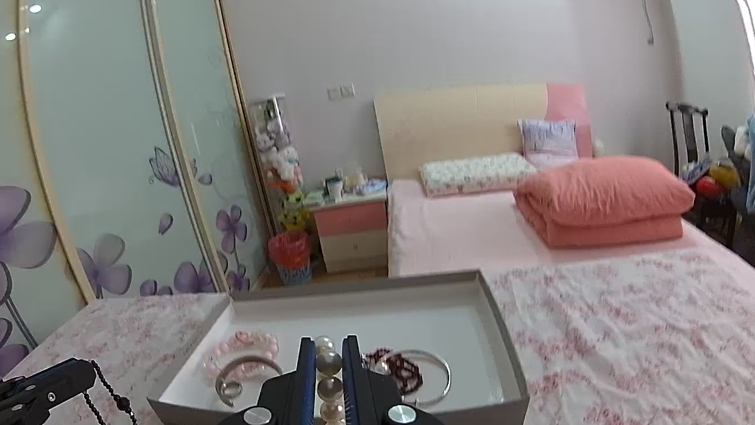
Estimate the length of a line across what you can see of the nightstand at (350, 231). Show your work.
Physical span ~ 46.1 cm
Edges: (347, 195), (355, 269)
Span in pixels = sqrt((355 - 347)**2 + (269 - 195)**2) = 74 px
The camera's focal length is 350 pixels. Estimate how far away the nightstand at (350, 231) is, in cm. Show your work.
Distance = focal length * physical span / span in pixels = 350 * 46.1 / 74 = 218.0 cm
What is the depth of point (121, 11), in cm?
105.4
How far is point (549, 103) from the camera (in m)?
1.762
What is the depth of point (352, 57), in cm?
197.2
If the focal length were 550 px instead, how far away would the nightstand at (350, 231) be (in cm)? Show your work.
Distance = focal length * physical span / span in pixels = 550 * 46.1 / 74 = 342.6 cm
